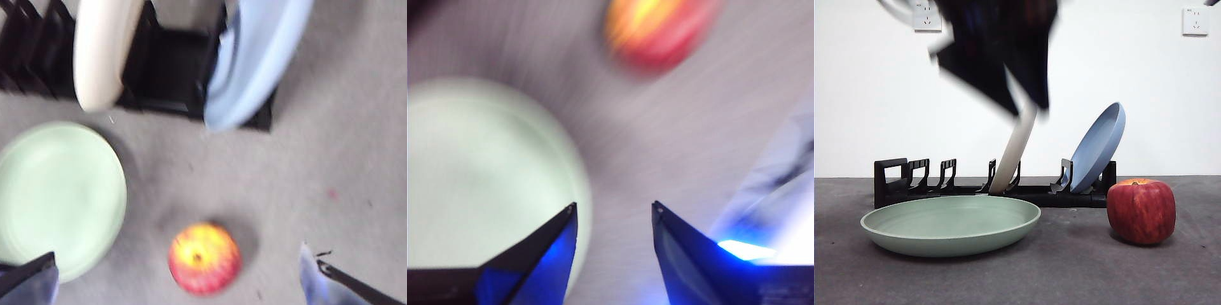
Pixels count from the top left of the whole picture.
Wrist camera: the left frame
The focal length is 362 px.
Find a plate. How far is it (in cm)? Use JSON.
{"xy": [53, 197], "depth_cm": 47.0}
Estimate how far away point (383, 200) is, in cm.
37.2
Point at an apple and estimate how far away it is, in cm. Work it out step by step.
Position in the image: (205, 259)
Edge pixels: (184, 229), (223, 288)
Apparent size = √((223 - 184)² + (288 - 229)²) = 71 px
True size ≈ 6.7 cm
Distance = focal length · true size / apparent size = 362 · 6.7 / 71 = 34.2 cm
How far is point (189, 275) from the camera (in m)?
0.34
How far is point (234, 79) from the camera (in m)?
0.42
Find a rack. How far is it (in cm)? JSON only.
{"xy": [160, 72], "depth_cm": 46.2}
